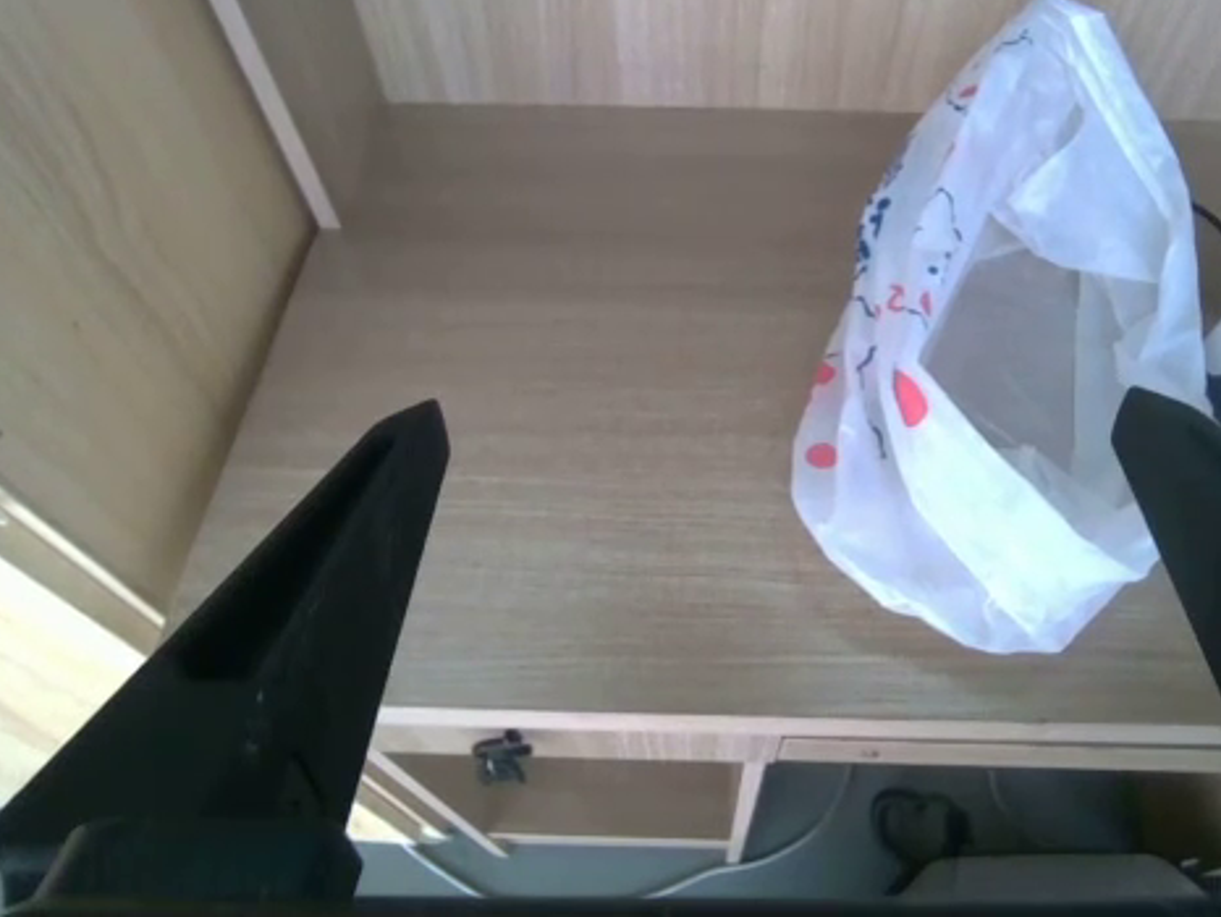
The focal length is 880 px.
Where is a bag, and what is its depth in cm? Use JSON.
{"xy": [1010, 368], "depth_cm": 51.3}
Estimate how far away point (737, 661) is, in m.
0.415
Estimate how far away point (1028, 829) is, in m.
1.011
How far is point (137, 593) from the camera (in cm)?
44.7
